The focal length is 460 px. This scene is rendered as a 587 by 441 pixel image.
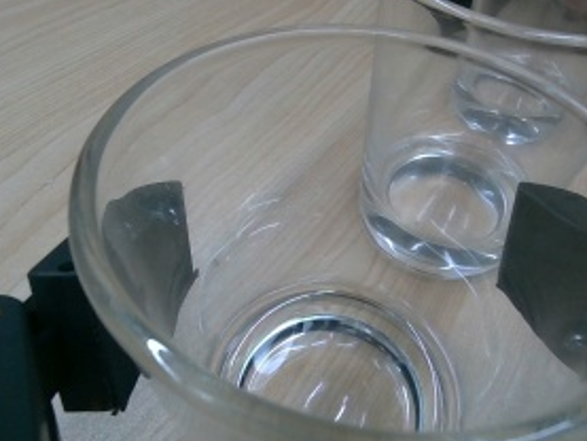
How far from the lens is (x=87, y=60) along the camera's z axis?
0.789 ft

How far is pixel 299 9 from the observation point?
0.292 meters

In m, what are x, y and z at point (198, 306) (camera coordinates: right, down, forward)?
(-0.026, 0.024, 0.127)

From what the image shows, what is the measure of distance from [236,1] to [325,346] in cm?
25.6

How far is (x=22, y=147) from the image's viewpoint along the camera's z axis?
19.1 centimetres

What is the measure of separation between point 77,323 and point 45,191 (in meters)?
0.116

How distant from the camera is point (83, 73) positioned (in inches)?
9.13

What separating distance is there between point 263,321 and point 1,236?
0.098 metres

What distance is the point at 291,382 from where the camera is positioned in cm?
10.7

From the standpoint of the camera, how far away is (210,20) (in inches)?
10.94

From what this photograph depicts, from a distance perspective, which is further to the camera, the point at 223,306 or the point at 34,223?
the point at 34,223

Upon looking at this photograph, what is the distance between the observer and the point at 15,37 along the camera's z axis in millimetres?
256

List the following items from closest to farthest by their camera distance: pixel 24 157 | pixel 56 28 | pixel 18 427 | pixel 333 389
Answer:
pixel 18 427
pixel 333 389
pixel 24 157
pixel 56 28

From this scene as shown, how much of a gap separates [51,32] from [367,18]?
183 millimetres

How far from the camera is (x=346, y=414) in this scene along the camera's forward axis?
10.1 cm

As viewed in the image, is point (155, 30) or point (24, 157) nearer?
point (24, 157)

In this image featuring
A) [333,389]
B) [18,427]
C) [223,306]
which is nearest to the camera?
[18,427]

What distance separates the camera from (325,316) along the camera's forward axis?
0.124m

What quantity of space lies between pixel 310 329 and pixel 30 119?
6.35 inches

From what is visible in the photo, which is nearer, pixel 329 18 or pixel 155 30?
pixel 155 30

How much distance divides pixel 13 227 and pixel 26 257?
0.051 feet

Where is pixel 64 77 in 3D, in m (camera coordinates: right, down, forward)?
(-0.110, -0.069, 0.228)

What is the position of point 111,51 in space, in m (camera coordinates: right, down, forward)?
(-0.095, -0.088, 0.247)
